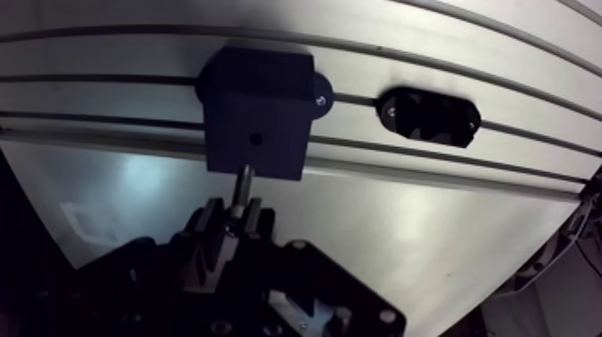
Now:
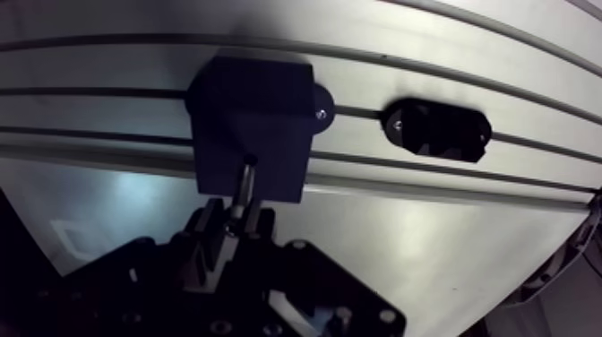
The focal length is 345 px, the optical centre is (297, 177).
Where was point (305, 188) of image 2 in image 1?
[305, 170]
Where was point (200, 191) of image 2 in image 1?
[208, 169]
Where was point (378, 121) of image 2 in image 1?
[373, 108]
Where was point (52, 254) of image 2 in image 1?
[60, 238]
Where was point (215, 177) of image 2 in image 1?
[224, 160]
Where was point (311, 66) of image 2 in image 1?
[312, 57]
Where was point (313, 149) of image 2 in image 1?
[312, 133]
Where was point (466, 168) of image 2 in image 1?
[457, 155]
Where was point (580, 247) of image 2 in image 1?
[571, 237]
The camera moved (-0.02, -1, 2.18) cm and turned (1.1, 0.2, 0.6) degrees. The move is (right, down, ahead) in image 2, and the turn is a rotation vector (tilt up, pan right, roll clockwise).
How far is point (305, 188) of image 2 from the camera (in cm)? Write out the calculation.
In image 1: (305, 170)
Lens distortion: small
Without the rotation = (305, 170) rotated by (-1.1, -0.2, -0.6) degrees = (304, 177)
Shift in y = 177 - 188 = -11 px
Pixels from centre = 177 - 177 = 0 px
Depth = (focal length × move down - pixels from centre × move ahead) / shift = (345 × (-1) - 0 × 2.18) / (-11) = (-345 - 0) / (-11) = -345 / (-11) = 31.4 cm
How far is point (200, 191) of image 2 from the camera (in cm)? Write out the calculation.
In image 1: (208, 169)
Lens distortion: small
Without the rotation = (208, 169) rotated by (-1.1, -0.2, -0.6) degrees = (207, 177)
Shift in y = 177 - 191 = -14 px
Pixels from centre = 177 - 177 = 0 px
Depth = (focal length × move down - pixels from centre × move ahead) / shift = (345 × (-1) - 0 × 2.18) / (-14) = (-345 - 0) / (-14) = -345 / (-14) = 24.6 cm
